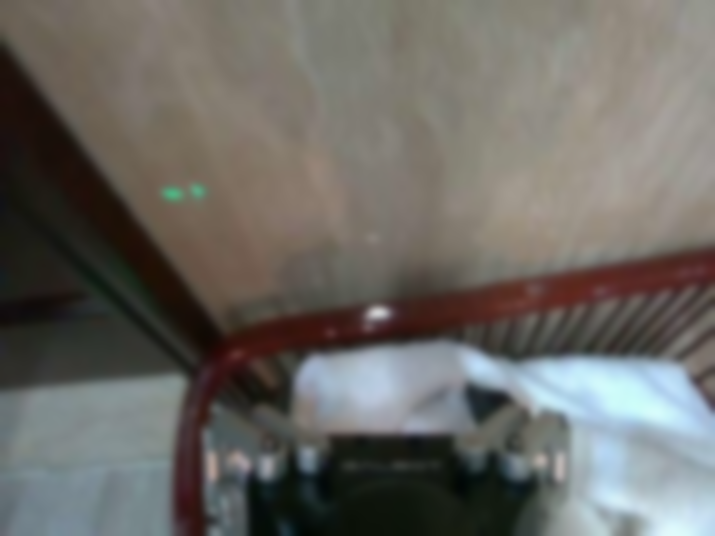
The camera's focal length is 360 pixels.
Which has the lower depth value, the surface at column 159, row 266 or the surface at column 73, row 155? The surface at column 73, row 155
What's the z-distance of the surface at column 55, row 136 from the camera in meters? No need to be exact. Roughly 0.16 m
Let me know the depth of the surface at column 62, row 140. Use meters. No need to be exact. Roughly 0.17 m
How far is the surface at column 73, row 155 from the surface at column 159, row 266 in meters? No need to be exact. Roughly 0.07 m
